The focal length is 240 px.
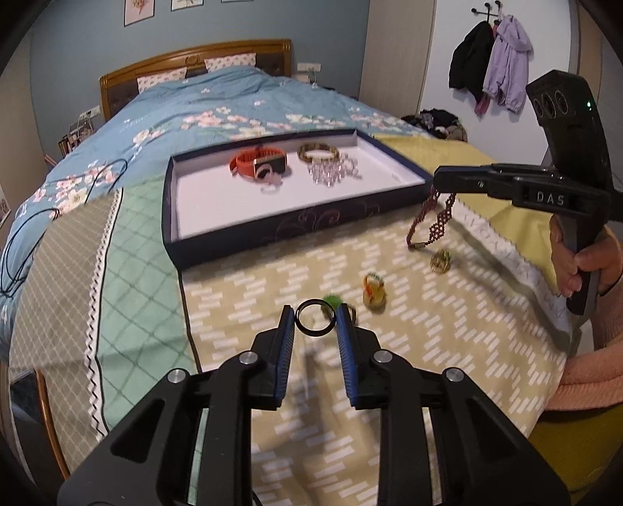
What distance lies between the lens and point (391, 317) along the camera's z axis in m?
0.161

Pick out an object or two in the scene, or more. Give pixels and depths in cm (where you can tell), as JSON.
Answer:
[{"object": "green ring", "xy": [331, 301]}, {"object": "orange watch", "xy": [259, 164], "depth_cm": 26.0}, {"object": "black ring", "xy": [315, 318]}, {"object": "gold ring", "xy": [441, 261]}, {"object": "shallow tray", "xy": [273, 234], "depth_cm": 19.7}, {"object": "amber bangle", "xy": [318, 153]}]

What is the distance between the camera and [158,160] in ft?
1.392

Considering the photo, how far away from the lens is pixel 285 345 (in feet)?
0.293

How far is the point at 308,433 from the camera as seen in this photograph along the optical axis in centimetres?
10.4

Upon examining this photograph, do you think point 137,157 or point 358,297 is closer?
point 358,297

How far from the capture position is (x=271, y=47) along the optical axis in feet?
5.142

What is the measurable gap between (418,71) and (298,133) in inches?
80.49

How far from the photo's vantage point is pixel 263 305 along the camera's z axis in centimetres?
16.2

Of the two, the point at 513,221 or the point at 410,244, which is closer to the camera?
the point at 410,244

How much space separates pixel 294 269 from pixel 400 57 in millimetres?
2441

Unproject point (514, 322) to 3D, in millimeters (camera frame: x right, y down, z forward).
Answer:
(182, 65, 153)

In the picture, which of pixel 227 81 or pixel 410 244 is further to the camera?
pixel 227 81

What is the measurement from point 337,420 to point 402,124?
1.054m

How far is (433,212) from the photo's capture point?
26.1 cm

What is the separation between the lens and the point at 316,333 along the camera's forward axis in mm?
131

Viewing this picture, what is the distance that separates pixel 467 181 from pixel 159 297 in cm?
25.0

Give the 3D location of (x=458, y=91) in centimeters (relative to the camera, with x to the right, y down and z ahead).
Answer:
(110.2, -121.1, 127.4)
